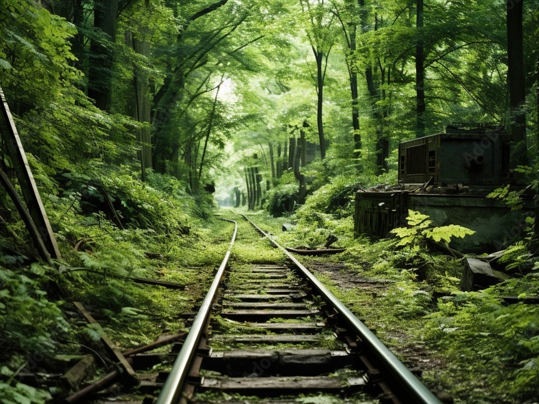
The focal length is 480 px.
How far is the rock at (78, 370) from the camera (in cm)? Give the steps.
Endpoints: (64, 384), (94, 357)
Physical size ≈ 30.3 cm
Apparent size = √((94 − 64)² + (384 − 357)²) = 40 px
Depth = focal length × physical size ÷ apparent size = 480 × 30.3 ÷ 40 = 363.6 cm
